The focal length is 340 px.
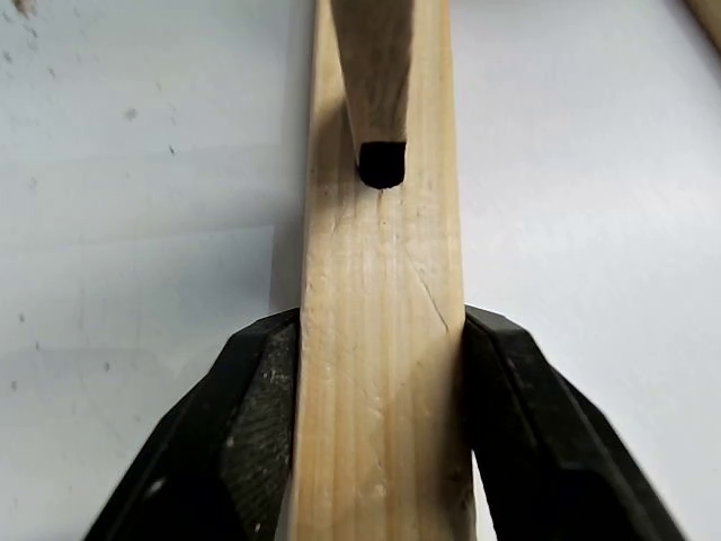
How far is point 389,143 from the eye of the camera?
77 millimetres

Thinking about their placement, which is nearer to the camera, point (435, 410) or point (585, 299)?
point (435, 410)

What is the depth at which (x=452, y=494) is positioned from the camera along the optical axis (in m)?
0.07

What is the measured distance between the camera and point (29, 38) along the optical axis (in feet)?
0.38

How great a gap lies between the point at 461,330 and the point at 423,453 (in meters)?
0.03

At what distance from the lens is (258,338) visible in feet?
0.23

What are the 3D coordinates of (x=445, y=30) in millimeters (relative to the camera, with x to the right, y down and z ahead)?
(23, -79, 103)

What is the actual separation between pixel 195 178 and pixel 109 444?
7.9 cm

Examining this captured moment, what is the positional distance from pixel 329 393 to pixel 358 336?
14 millimetres

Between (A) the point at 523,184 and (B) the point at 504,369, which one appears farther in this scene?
(A) the point at 523,184

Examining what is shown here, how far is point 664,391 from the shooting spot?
0.338ft

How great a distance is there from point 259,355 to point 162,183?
2.96 inches

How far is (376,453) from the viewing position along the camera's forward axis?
75 mm

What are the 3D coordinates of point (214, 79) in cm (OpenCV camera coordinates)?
(-5.3, -7.3, 11.7)

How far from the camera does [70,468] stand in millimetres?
86

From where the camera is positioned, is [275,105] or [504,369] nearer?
[504,369]

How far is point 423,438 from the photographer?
0.07 metres

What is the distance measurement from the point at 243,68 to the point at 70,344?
10.3 centimetres

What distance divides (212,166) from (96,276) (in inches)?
1.85

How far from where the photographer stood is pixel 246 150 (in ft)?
0.36

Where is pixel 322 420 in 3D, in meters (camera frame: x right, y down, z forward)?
(-0.010, 0.028, 0.076)
